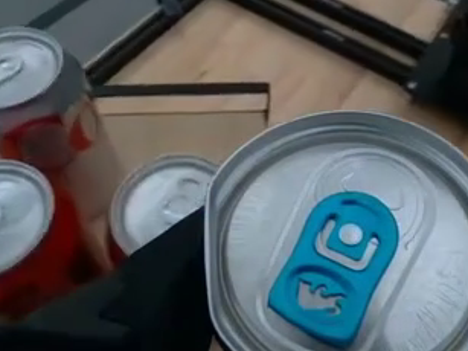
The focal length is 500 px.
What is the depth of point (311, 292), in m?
0.076
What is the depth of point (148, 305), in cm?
6.4
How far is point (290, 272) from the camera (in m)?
0.078
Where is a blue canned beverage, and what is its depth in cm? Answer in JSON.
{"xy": [359, 244], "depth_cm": 8.0}
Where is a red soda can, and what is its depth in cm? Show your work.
Pixel: (159, 196)
Edges: (108, 230), (207, 161)
Size in the image = √((207 − 108)² + (230 − 161)²) = 121 px
Real size ≈ 5.0 cm
Depth = focal length × real size / size in the image = 500 × 5.0 / 121 = 20.7 cm
